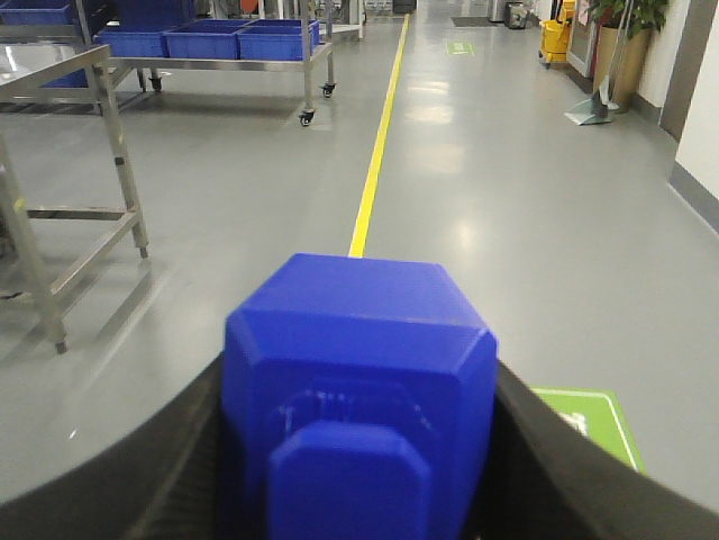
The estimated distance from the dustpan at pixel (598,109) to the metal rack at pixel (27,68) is three hundred eighteen centimetres.
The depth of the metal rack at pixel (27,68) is one hundred fifty-one centimetres.
